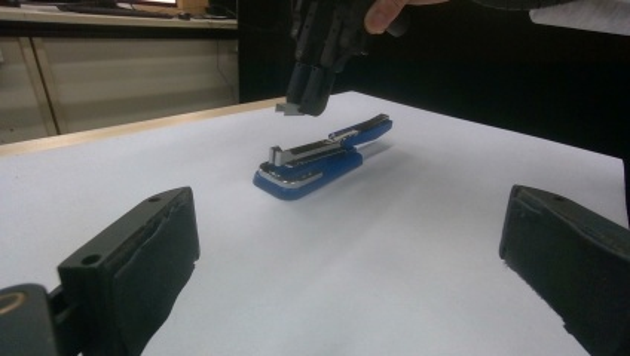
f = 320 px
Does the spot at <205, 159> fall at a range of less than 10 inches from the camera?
Nope.
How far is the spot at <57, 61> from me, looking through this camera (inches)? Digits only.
47.6
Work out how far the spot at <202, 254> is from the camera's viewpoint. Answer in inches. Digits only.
8.9
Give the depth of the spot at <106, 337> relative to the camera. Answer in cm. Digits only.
5.8
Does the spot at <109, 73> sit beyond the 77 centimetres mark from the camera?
Yep.
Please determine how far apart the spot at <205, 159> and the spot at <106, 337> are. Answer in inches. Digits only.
12.3
